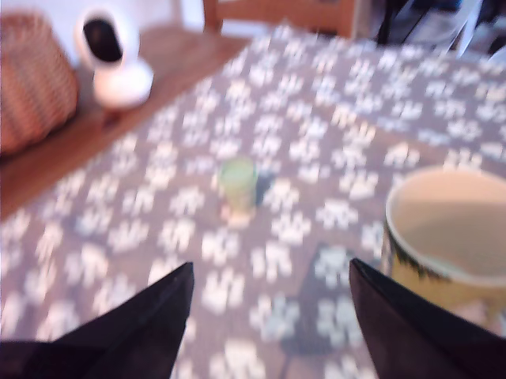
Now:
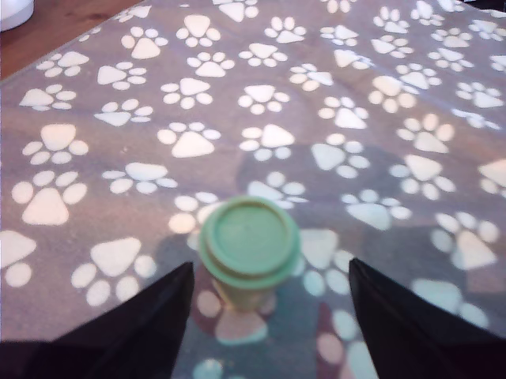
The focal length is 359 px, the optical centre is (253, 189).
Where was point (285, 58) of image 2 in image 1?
[286, 100]
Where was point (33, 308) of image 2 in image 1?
[155, 211]
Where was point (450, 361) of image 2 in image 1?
on the gripper
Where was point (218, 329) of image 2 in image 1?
[229, 218]
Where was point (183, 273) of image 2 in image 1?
on the gripper
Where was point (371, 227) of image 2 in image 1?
[310, 179]
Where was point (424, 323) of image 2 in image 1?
on the gripper
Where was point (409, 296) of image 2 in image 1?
on the gripper
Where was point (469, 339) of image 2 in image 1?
on the gripper
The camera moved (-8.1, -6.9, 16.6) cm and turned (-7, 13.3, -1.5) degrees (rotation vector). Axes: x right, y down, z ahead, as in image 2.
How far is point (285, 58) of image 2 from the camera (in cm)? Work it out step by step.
Match in image 1: (286, 100)
Lens distortion: small
Corrected for the turn = (286, 100) rotated by (7, -13.3, 1.5) degrees = (205, 51)
Shift in x = 205 - 285 = -80 px
Pixels from centre = 205 - 253 = -48 px
Depth = (focal length * move right - pixels from centre * move ahead) / shift = (359 * (-8.1) - (-48) * 16.6) / (-80) = (-2907.9 - (-796.8)) / (-80) = -2111.1 / (-80) = 26.4 cm
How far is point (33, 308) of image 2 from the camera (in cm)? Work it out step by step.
Match in image 1: (155, 211)
Lens distortion: small
Corrected for the turn = (155, 211) rotated by (7, -13.3, 1.5) degrees = (57, 163)
Shift in y = 163 - 308 = -145 px
Pixels from centre = 163 - 189 = -26 px
Depth = (focal length * move down - pixels from centre * move ahead) / shift = (359 * (-6.9) - (-26) * 16.6) / (-145) = (-2477.1 - (-431.6)) / (-145) = -2045.5 / (-145) = 14.1 cm
